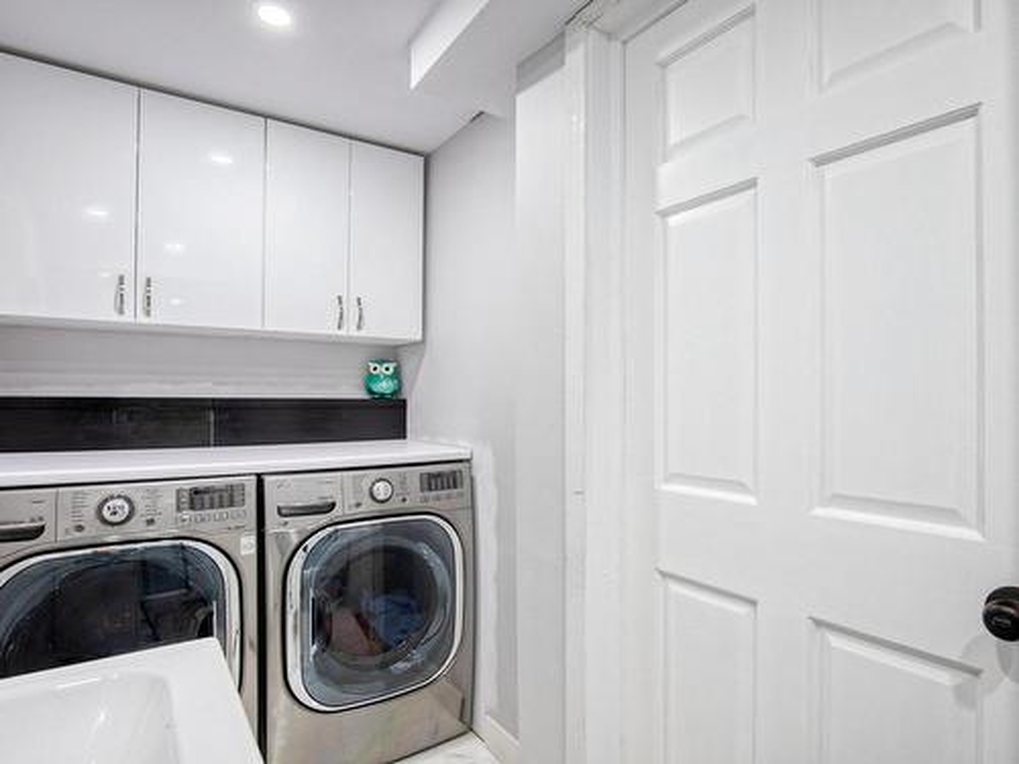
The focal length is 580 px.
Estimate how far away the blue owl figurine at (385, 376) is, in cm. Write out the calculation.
Opposite edges: (382, 359), (382, 398)
Real size: about 18.2 cm
Size in pixels = 398 - 359 = 39 px
Distance from the camera = focal length * real size / size in pixels = 580 * 18.2 / 39 = 270.7 cm
